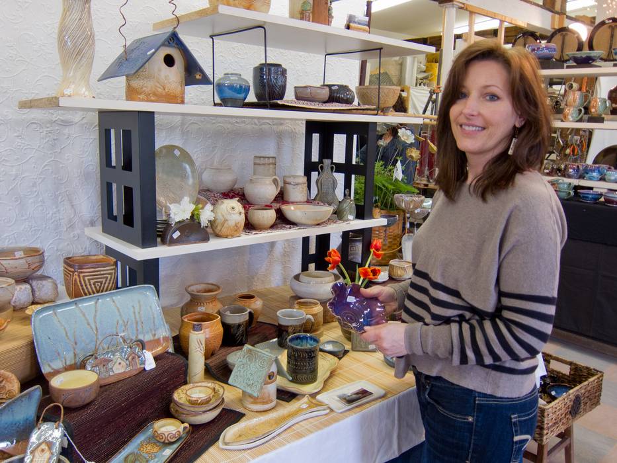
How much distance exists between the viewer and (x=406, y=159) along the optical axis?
375cm

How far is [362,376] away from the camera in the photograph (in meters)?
1.56

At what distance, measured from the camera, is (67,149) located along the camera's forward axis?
1.74m

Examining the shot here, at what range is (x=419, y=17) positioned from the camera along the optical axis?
7.38 meters

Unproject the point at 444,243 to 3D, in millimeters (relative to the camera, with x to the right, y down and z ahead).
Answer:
(295, 25, 1137)

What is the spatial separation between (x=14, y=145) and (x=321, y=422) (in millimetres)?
1254

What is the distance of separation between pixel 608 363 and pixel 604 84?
15.5 feet

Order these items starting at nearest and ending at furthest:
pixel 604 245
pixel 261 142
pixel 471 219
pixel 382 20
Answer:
pixel 471 219, pixel 261 142, pixel 604 245, pixel 382 20

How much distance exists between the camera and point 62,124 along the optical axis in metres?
1.72

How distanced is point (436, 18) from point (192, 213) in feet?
22.8

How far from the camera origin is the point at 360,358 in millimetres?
1699

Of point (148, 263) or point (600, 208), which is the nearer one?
point (148, 263)

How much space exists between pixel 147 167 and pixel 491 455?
111cm

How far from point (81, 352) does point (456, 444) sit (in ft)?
2.93

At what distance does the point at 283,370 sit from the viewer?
1505 millimetres

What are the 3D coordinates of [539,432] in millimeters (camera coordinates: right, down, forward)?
(767, 667, 1729)

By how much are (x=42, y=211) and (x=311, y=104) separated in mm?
969

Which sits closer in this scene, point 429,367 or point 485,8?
point 429,367

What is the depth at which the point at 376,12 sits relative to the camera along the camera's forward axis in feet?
23.5

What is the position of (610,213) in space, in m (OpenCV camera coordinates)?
(1.78, -0.10, 3.08)

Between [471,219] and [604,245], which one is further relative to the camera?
[604,245]

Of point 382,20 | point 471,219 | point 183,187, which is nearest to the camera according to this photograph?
point 471,219

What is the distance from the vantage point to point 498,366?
108 centimetres
